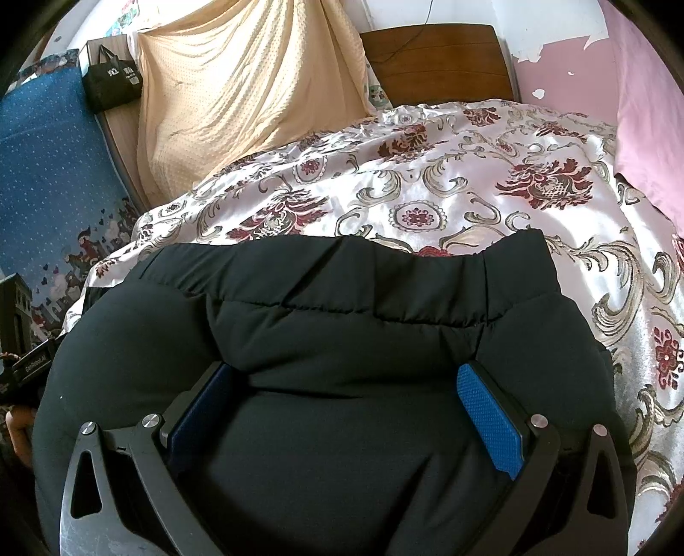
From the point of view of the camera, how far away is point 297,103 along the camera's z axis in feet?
2.73

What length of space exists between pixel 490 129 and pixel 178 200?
78.7 centimetres

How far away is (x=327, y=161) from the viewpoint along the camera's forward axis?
0.46 metres

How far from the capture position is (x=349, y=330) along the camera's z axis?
118mm

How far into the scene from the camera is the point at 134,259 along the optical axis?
0.37m

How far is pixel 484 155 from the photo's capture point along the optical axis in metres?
0.35

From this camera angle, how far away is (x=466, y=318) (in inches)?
4.82

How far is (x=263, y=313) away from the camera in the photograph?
123 millimetres

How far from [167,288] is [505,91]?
155.2cm

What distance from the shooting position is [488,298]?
0.414 ft

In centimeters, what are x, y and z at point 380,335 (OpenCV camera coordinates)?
(1.7, 2.1, 11.7)

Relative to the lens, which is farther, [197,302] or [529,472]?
[197,302]

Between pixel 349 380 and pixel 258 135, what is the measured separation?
0.98 meters

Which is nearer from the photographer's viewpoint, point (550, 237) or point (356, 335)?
point (356, 335)

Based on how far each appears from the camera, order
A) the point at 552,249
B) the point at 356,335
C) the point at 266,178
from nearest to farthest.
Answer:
the point at 356,335 < the point at 552,249 < the point at 266,178

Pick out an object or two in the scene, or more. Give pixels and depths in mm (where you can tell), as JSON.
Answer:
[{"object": "black bag", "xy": [111, 79]}, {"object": "wooden headboard", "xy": [436, 60]}, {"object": "hanging yellow cloth", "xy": [248, 99], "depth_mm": 821}, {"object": "blue cloth", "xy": [47, 163]}]

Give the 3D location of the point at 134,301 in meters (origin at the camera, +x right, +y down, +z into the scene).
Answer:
(-0.133, 0.007, 0.129)

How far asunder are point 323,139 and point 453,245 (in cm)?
85.2
